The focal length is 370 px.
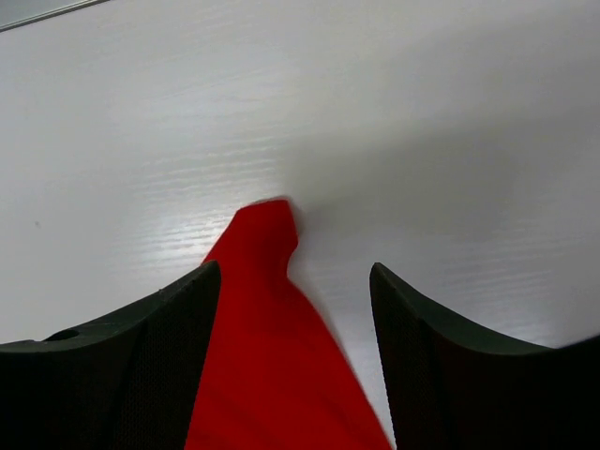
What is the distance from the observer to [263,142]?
182 mm

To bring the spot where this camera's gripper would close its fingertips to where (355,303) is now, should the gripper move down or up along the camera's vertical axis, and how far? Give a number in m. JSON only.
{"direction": "down", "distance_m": 0.022}

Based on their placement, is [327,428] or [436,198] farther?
[327,428]

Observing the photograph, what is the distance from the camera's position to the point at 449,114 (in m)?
0.168

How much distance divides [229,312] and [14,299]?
0.134 m

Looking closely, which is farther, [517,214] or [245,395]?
[245,395]

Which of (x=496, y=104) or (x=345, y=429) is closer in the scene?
(x=496, y=104)

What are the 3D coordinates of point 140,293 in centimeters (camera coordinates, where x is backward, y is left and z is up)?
(-20.5, 9.4, -4.0)

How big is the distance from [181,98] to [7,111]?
0.329 ft

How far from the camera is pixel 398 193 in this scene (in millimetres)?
177

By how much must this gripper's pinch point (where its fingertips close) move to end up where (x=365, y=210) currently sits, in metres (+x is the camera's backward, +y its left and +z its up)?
(-0.032, -0.034, 0.025)

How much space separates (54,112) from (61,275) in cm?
9.0

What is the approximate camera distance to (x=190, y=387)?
0.376ft

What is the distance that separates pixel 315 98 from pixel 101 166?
0.392 ft

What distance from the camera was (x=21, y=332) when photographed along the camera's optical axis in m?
0.219

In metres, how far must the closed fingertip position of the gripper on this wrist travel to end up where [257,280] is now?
0.048

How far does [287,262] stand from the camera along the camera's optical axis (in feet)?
0.624

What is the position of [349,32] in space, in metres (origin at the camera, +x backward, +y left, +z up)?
(-0.169, -0.019, 0.088)

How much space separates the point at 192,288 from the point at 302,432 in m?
0.131

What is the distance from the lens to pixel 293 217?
0.186 metres

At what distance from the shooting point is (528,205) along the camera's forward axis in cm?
17.0

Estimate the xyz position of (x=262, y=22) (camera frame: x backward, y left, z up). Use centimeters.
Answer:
(-17.3, 2.2, 9.5)

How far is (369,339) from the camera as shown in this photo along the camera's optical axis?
0.626 feet

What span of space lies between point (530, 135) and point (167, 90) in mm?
175

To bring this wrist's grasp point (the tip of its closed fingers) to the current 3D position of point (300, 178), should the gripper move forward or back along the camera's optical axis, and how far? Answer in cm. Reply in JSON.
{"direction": "forward", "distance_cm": 3.4}
